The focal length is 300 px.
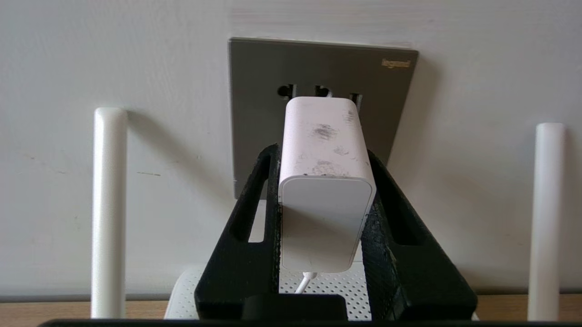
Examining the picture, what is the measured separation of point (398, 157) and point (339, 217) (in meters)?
0.091

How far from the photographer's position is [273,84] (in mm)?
140

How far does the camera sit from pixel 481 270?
241 mm

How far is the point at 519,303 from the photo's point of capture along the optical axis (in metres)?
0.252

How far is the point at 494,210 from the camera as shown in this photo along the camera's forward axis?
20.7cm

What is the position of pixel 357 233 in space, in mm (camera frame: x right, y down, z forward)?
(24, 24, 107)

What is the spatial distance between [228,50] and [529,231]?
0.249 m

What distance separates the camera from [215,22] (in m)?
0.132

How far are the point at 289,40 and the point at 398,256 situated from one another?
0.104 metres

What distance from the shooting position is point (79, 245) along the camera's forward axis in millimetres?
198

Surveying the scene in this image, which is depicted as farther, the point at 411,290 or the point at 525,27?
the point at 525,27

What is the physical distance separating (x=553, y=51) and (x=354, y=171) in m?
0.143

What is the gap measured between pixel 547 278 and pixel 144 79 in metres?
0.241

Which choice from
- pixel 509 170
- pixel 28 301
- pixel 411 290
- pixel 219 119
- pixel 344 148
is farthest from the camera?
pixel 28 301

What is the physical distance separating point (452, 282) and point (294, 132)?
2.62 inches

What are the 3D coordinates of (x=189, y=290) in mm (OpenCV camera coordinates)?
(-71, 85, 205)

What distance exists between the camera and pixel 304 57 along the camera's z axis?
0.439ft

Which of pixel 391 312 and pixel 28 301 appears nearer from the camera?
pixel 391 312

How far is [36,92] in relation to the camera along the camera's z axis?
0.470 ft

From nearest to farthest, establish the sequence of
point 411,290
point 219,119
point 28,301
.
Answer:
point 411,290 < point 219,119 < point 28,301

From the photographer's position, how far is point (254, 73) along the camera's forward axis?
0.447ft

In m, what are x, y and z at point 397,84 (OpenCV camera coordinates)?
(0.051, -0.041, 0.143)

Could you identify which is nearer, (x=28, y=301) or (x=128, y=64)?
(x=128, y=64)
